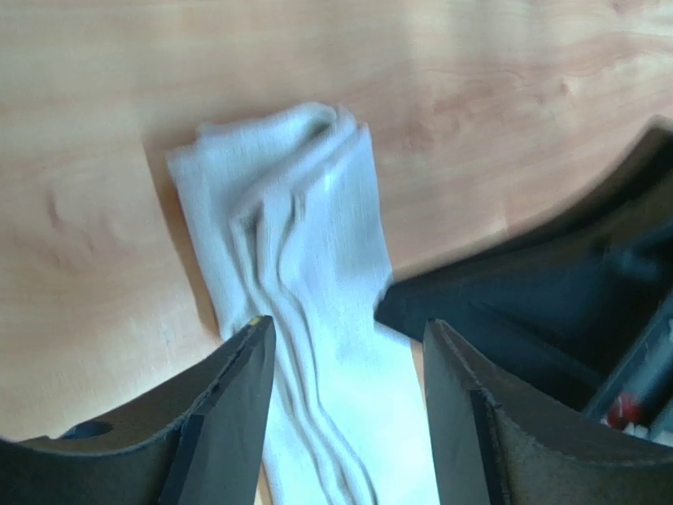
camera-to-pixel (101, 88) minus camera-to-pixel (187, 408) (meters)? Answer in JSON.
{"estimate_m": 0.105}
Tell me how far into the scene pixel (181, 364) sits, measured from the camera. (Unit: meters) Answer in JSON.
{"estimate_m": 0.215}
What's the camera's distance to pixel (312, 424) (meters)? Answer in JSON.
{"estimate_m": 0.256}
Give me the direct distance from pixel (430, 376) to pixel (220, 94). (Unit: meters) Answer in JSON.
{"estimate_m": 0.144}
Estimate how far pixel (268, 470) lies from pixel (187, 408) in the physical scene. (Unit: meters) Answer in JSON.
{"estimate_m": 0.178}
